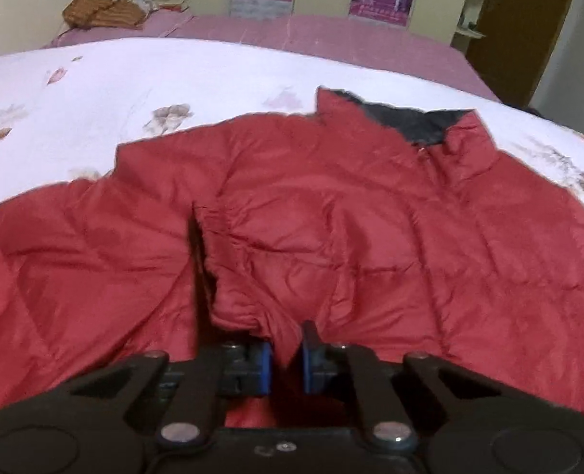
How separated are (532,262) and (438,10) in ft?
7.538

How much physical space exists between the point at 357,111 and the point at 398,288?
0.176 meters

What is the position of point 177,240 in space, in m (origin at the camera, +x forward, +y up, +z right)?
(0.178, -0.001, -0.059)

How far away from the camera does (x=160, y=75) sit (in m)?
0.343

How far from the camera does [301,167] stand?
227 mm

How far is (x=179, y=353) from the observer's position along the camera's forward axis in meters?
0.140

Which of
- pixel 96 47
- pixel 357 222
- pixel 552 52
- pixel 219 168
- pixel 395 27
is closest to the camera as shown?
pixel 357 222

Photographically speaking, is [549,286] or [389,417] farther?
[549,286]

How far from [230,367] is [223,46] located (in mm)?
440

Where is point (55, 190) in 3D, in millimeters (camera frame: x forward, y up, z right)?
(186, 30, -146)

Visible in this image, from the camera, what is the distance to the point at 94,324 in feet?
0.448

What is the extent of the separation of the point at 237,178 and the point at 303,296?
0.090 meters

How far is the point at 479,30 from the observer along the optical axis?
217.8 centimetres

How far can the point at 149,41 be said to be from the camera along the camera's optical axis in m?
0.402

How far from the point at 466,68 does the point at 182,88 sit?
1.499 meters

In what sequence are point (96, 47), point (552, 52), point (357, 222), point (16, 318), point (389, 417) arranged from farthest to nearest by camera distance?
point (552, 52) > point (96, 47) > point (357, 222) > point (16, 318) > point (389, 417)

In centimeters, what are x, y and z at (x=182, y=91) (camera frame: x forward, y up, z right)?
(32.7, 14.6, -10.9)

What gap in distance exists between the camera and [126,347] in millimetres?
137

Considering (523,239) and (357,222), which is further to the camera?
(523,239)

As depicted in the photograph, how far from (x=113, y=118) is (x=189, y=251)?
187mm

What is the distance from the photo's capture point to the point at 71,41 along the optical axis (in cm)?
105.3

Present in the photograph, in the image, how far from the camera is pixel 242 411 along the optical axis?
0.401 ft

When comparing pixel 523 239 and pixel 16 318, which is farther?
pixel 523 239
